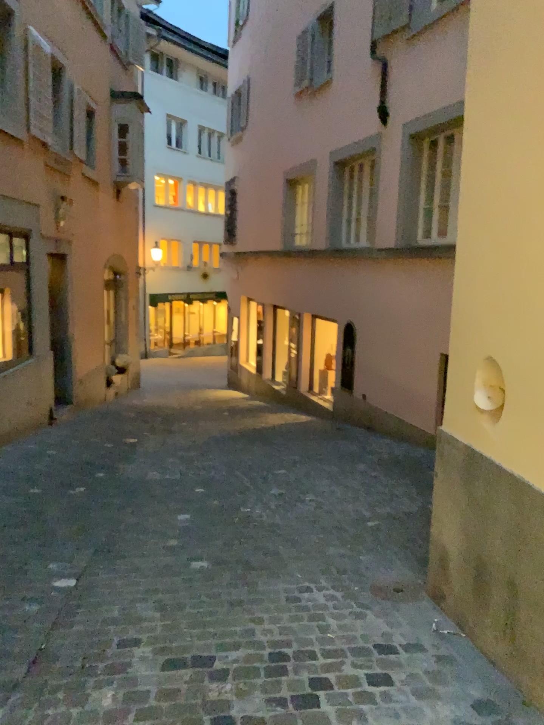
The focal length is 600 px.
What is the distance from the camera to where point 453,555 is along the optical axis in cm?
282

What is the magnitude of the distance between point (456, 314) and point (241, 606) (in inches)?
68.8

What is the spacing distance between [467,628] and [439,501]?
57 centimetres

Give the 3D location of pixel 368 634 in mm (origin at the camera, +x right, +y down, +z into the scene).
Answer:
(433, 1243, 2686)

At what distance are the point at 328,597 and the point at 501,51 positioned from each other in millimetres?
2592

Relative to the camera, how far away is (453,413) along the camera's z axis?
2879 mm

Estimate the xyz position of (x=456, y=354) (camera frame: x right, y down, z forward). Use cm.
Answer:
(87, 0, 285)

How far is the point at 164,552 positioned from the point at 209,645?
3.84 feet

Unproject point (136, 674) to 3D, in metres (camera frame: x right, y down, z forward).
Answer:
(-0.54, 1.27, 2.41)

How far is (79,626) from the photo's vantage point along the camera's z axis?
2.80m

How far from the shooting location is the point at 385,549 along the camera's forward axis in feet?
12.2

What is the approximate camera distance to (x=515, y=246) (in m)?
2.34

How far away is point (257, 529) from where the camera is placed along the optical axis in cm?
410

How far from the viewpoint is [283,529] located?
4.09 m

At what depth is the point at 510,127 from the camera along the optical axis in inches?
92.8

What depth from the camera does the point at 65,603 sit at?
3.02 metres

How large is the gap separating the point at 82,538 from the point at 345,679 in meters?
2.21
